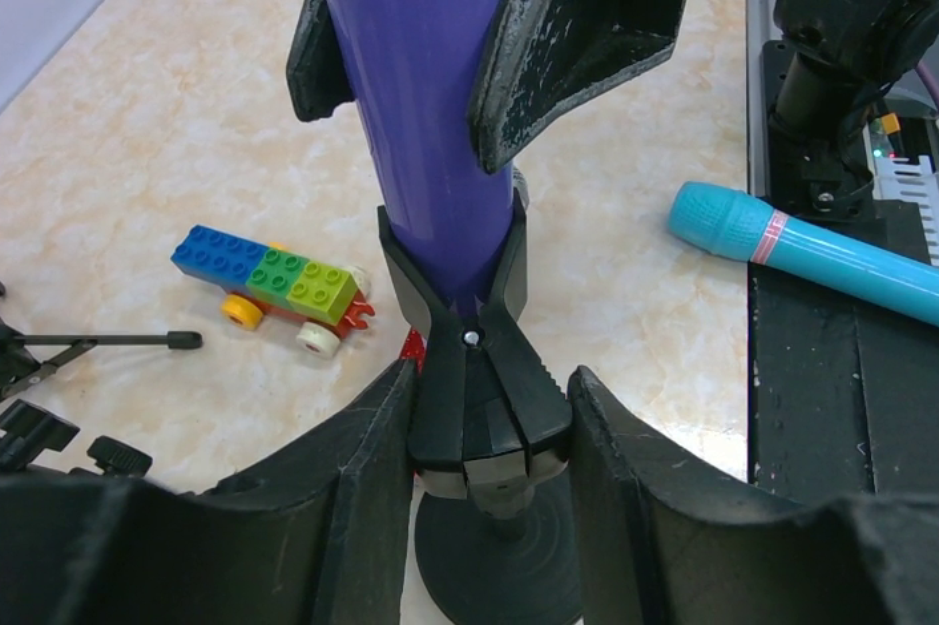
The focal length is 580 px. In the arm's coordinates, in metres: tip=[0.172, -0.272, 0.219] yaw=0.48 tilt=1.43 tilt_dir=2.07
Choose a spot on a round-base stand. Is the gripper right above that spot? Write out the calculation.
Round-base stand: pixel (498, 565)
Where the gripper would land: (489, 380)
Gap right in the picture ~ -0.020 m
Gap up in the picture ~ -0.017 m
Picture right, in the arm's axes = (cos(yaw), sin(yaw)) = (cos(0.48), sin(0.48)) = (0.887, 0.462)
Picture up, in the arm's axes = (-sin(yaw), cos(yaw)) = (-0.462, 0.887)
Move = gap right * picture right + gap up * picture up = -0.020 * (0.887, 0.462) + (-0.017) * (-0.462, 0.887) = (-0.010, -0.024) m
New position = tip + move = (0.172, -0.272) + (-0.010, -0.024) = (0.162, -0.296) m
Distance to move = sqrt((-0.010)**2 + (-0.024)**2) = 0.026 m
Lined up (within 0.02 m)? 0.026 >= 0.02, so no
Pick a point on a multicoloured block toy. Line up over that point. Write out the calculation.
Multicoloured block toy: pixel (282, 285)
Where the gripper would land: (489, 380)
Gap right in the picture ~ -0.152 m
Gap up in the picture ~ 0.143 m
Picture right, in the arm's axes = (cos(yaw), sin(yaw)) = (cos(0.48), sin(0.48)) = (0.887, 0.462)
Picture up, in the arm's axes = (-sin(yaw), cos(yaw)) = (-0.462, 0.887)
Move = gap right * picture right + gap up * picture up = -0.152 * (0.887, 0.462) + 0.143 * (-0.462, 0.887) = (-0.201, 0.057) m
New position = tip + move = (0.172, -0.272) + (-0.201, 0.057) = (-0.029, -0.215) m
Distance to move = sqrt((-0.201)**2 + 0.057**2) = 0.209 m
Lined up to begin with (within 0.02 m)? 0.209 >= 0.02, so no
